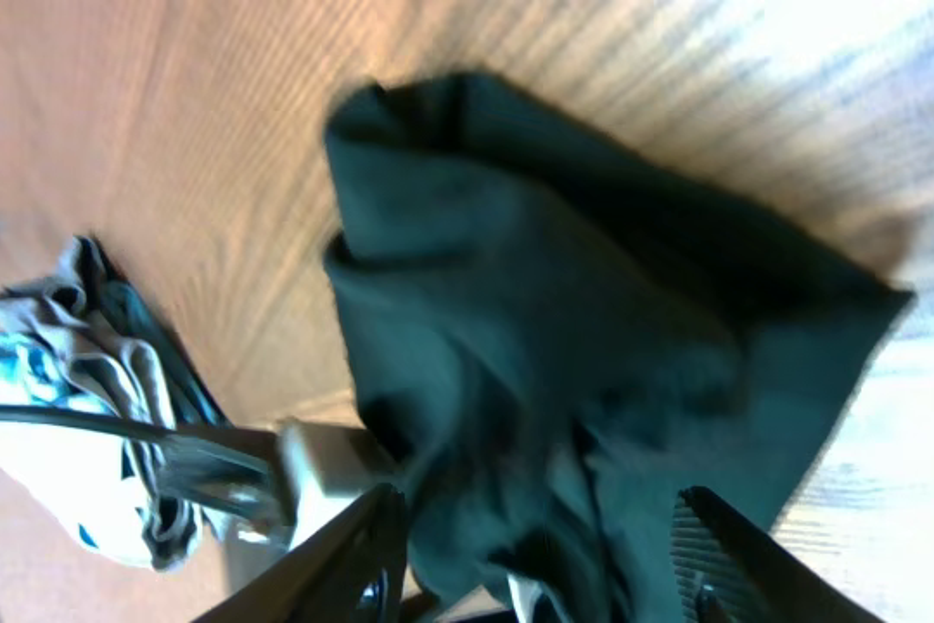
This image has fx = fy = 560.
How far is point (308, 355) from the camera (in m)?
0.35
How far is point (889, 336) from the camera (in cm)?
14.4
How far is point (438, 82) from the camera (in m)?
0.19
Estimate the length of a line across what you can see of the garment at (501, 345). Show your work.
Physical span ≈ 18.7 cm
Opposite edges: (332, 244), (779, 510)
Span in pixels = √((779 - 332)² + (510 - 244)²) = 520 px
